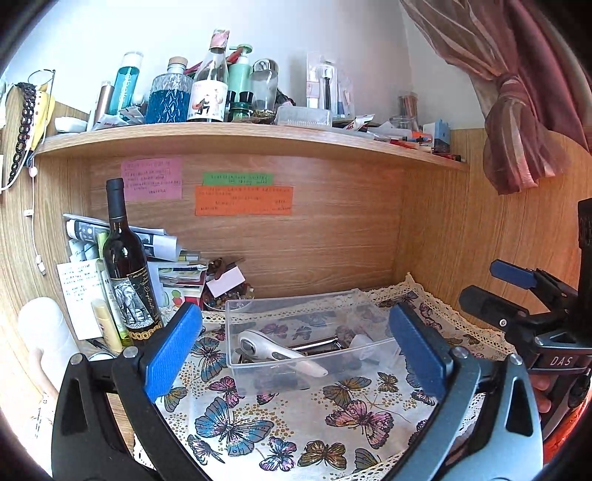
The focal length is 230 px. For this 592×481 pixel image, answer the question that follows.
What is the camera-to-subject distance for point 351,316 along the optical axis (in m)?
0.464

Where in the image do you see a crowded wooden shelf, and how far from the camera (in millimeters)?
(259, 137), 246 millimeters

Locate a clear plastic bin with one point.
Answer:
(237, 355)

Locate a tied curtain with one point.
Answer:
(525,111)

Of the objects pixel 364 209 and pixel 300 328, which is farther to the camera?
pixel 364 209

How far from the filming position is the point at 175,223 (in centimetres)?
42.7

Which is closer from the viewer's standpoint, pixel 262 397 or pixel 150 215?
pixel 262 397

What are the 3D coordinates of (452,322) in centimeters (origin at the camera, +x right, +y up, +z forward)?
(35.5, -18.8, 40.0)

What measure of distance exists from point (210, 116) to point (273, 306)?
1.112 ft

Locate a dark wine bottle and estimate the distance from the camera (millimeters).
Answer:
[128, 274], 245 millimeters

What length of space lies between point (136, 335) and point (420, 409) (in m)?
0.435

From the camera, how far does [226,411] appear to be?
220mm

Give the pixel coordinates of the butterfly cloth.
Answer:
(296,426)

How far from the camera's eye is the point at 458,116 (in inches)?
14.83

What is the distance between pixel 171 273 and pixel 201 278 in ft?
0.199

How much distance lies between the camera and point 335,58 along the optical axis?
0.396m

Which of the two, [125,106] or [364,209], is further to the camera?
[364,209]

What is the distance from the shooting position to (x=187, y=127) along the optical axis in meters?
0.206

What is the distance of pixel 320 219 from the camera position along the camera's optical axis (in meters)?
0.525

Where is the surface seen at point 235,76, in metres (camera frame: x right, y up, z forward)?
(-0.108, 0.289, 0.318)

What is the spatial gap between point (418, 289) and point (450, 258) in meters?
0.121

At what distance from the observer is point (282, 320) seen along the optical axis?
1.441 feet
